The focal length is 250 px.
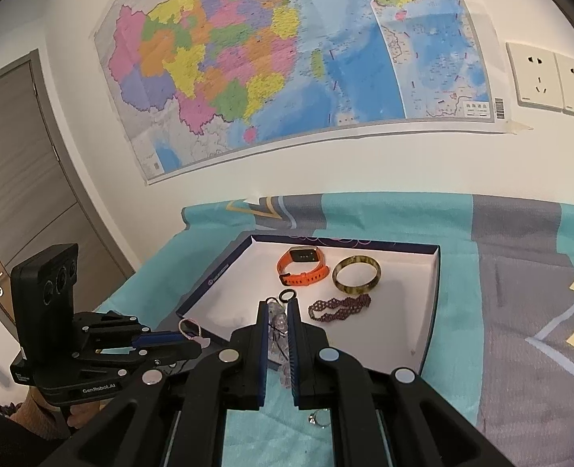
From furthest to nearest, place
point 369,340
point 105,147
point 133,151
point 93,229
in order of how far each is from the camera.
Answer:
point 93,229 > point 105,147 > point 133,151 > point 369,340

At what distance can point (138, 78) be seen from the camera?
0.471 metres

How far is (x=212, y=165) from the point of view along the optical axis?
1.760ft

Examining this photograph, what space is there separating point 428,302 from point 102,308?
602 mm

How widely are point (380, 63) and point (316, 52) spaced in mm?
95

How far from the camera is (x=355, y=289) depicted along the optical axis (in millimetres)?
272

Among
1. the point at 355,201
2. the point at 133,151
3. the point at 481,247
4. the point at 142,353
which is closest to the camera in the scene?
the point at 142,353

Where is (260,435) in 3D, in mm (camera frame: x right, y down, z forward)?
(-22, 179, 164)

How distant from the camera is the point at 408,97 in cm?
27.0

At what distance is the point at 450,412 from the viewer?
0.043m

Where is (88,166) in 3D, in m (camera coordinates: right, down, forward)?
(-1.102, -0.397, 1.006)

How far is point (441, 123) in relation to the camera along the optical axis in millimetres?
265

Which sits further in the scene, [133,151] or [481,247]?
[133,151]

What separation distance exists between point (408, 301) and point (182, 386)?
24.4 centimetres

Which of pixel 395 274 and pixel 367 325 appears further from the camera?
pixel 395 274

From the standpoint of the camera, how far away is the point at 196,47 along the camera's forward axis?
358 mm

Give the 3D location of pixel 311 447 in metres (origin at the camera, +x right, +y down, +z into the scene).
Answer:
(0.023, 0.174, 0.144)

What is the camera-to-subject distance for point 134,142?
0.642 meters

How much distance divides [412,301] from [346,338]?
0.277 ft

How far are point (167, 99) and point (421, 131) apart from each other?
1.759 ft

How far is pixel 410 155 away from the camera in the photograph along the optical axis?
1.042 ft

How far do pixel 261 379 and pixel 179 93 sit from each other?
1.882 feet

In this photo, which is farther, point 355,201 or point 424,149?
point 355,201
